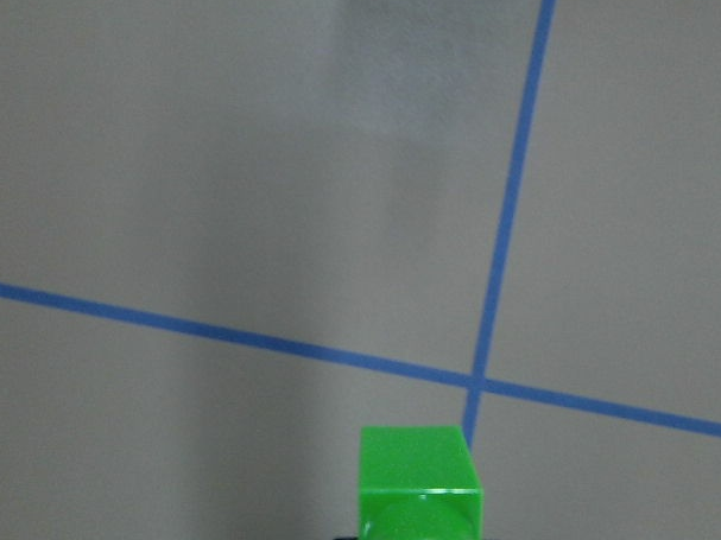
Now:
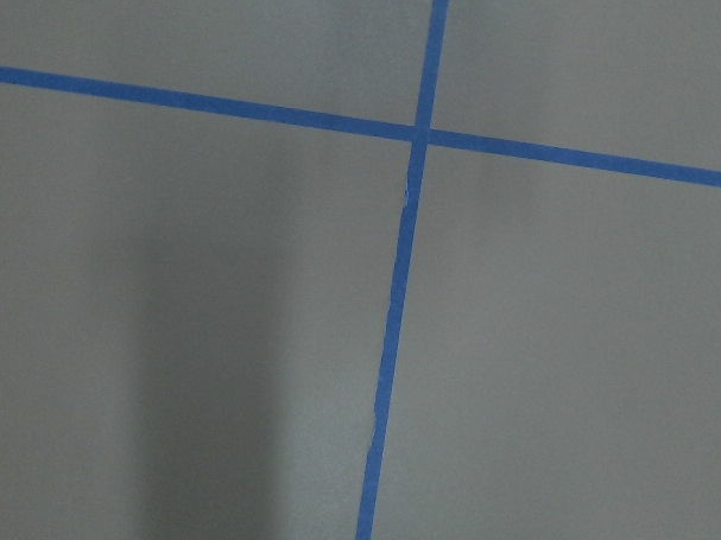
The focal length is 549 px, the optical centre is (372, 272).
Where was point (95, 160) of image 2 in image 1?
[186, 390]
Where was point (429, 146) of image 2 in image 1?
[483, 392]
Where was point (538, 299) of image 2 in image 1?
[572, 532]
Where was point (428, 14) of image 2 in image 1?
[485, 276]
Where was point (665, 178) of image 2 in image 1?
[690, 428]
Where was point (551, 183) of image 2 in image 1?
[588, 428]
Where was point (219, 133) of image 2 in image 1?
[296, 371]
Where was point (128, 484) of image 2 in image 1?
out of view
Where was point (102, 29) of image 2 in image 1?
[201, 276]
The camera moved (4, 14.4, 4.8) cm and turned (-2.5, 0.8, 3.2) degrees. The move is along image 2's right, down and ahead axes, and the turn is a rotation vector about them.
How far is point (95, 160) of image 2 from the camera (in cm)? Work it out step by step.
Match in image 1: (186, 390)
Lens distortion: small
Corrected for the turn = (186, 390) rotated by (2.5, -0.8, -3.2) degrees = (185, 376)
Disparity in y = 376 - 160 = 216 px
Pixels from centre = 376 - 272 = 104 px
Depth = (focal length * move down - pixels from centre * move ahead) / disparity = (549 * 14.4 - 104 * 4.8) / 216 = (7905.6 - 499.2) / 216 = 7406.4 / 216 = 34.3 cm
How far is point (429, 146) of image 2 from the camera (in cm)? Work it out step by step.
Match in image 1: (483, 392)
Lens distortion: small
Corrected for the turn = (483, 392) rotated by (2.5, -0.8, -3.2) degrees = (480, 361)
Disparity in y = 361 - 146 = 215 px
Pixels from centre = 361 - 272 = 89 px
Depth = (focal length * move down - pixels from centre * move ahead) / disparity = (549 * 14.4 - 89 * 4.8) / 215 = (7905.6 - 427.2) / 215 = 7478.4 / 215 = 34.8 cm
